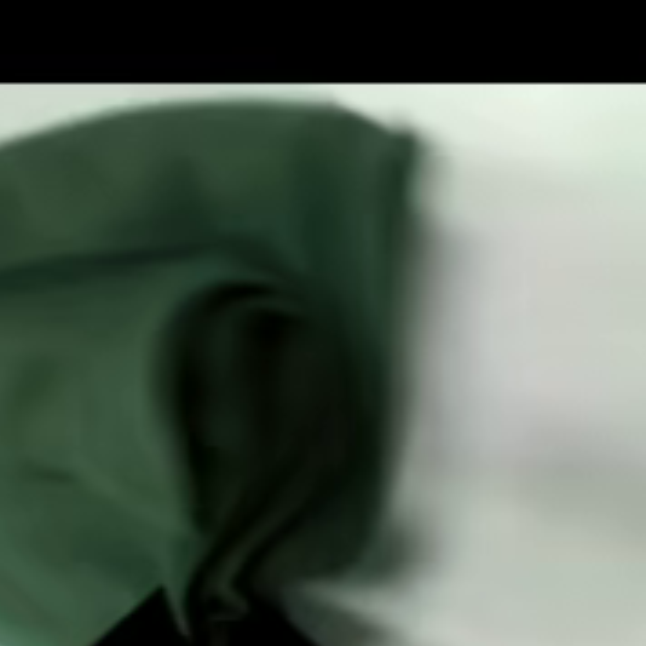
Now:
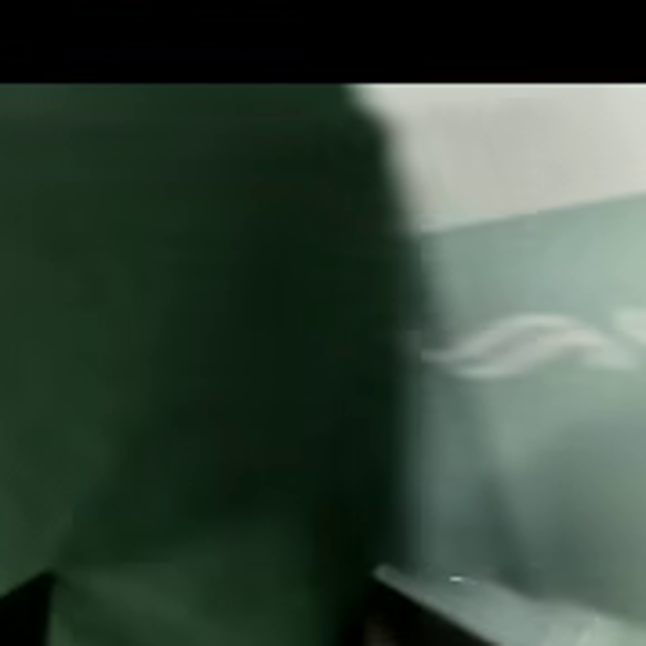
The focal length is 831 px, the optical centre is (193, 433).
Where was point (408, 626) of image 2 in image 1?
on the gripper
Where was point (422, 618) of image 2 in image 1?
on the gripper
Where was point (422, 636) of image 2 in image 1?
on the gripper
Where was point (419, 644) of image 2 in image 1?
on the gripper
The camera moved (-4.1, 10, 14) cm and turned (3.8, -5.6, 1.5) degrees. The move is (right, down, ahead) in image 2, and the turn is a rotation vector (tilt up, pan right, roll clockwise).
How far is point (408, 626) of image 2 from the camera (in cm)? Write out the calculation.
Same point in image 1: it moves with the camera, so can't triangulate
Depth ≈ 16.2 cm
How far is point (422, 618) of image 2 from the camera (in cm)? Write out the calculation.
Same point in image 1: it moves with the camera, so can't triangulate
Depth ≈ 16.2 cm
